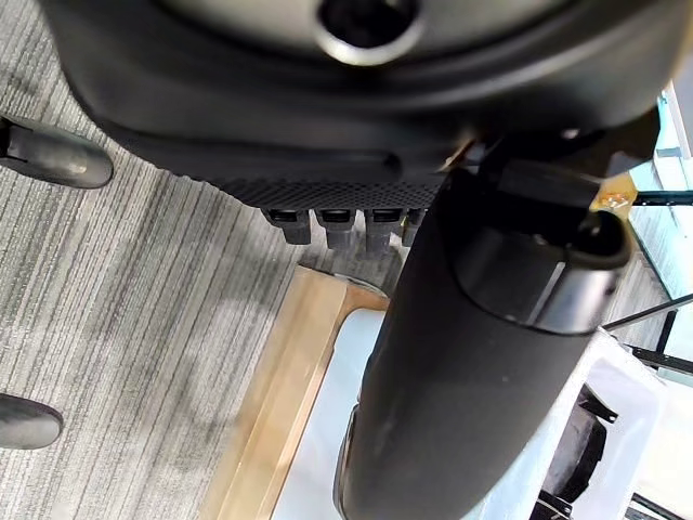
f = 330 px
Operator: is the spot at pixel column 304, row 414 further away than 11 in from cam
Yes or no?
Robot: yes
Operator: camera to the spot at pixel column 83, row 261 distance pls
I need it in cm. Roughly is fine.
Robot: Depth: 44 cm.
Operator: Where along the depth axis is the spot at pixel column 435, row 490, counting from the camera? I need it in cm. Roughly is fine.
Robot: Somewhere near 8 cm.
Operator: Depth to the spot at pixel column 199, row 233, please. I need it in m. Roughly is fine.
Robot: About 0.51 m from the camera.
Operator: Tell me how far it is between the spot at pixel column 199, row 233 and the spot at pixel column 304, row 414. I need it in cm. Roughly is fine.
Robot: approx 32 cm
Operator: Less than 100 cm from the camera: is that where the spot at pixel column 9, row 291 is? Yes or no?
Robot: yes
